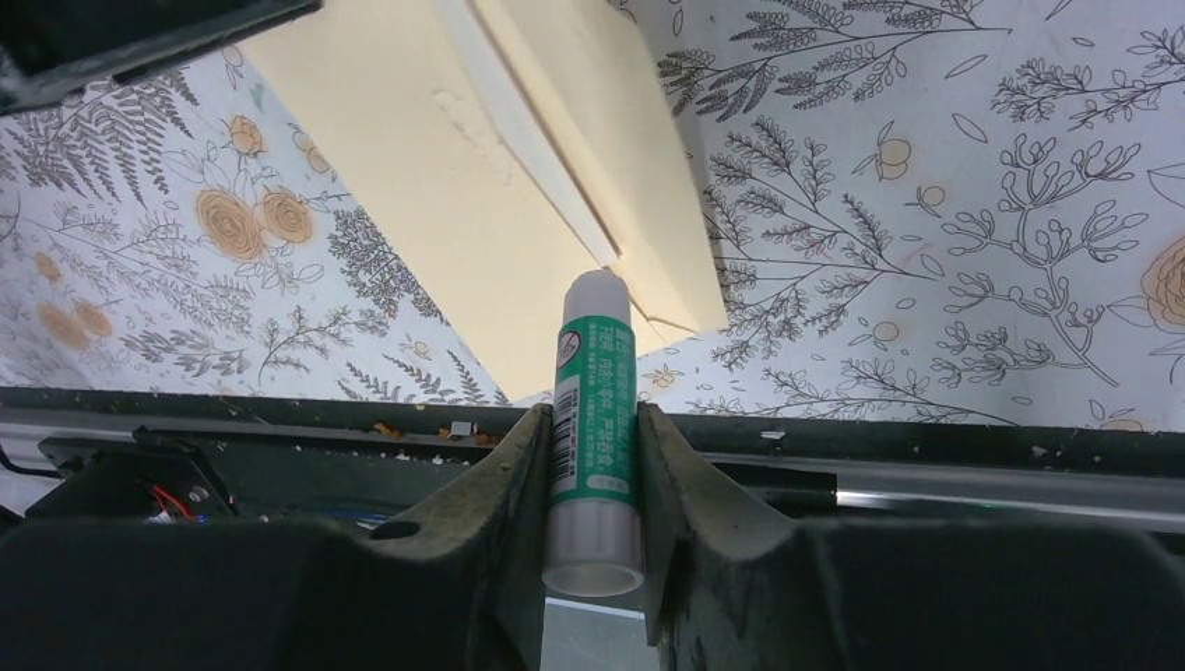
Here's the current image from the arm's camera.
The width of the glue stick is 1.7 centimetres.
